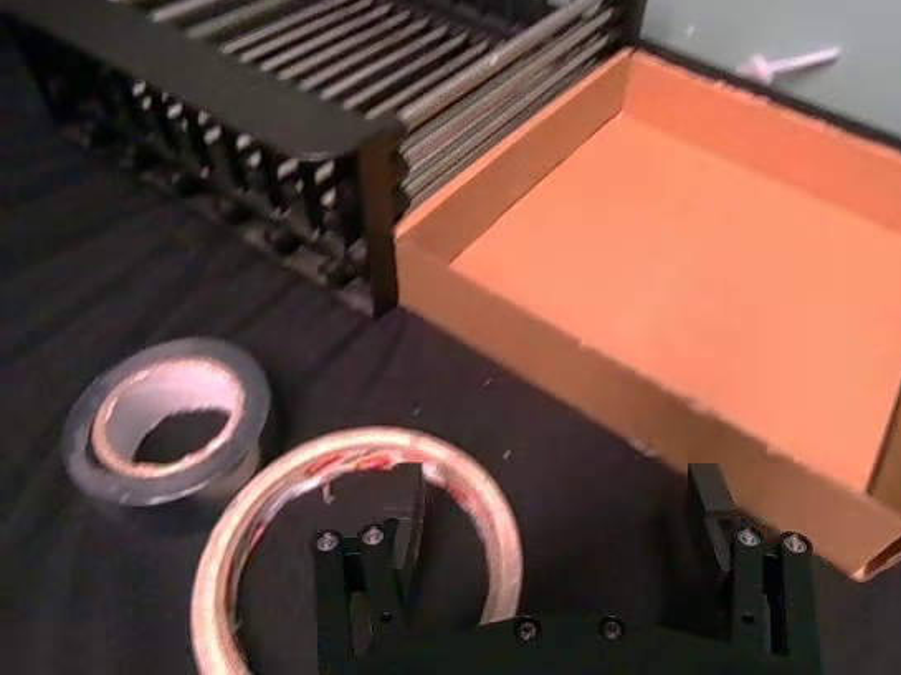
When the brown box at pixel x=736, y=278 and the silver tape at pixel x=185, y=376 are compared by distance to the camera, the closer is the silver tape.
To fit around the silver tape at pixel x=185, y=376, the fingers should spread 6 cm.
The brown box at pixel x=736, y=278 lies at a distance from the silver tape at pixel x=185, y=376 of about 23 cm.
